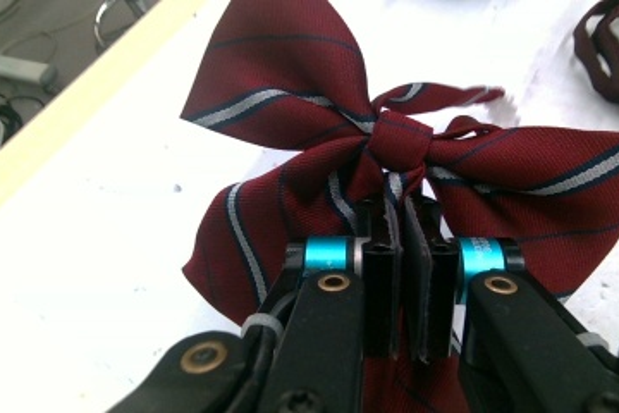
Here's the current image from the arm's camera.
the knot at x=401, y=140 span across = 13 mm
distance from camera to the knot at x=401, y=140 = 85 mm
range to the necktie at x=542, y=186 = 82 mm
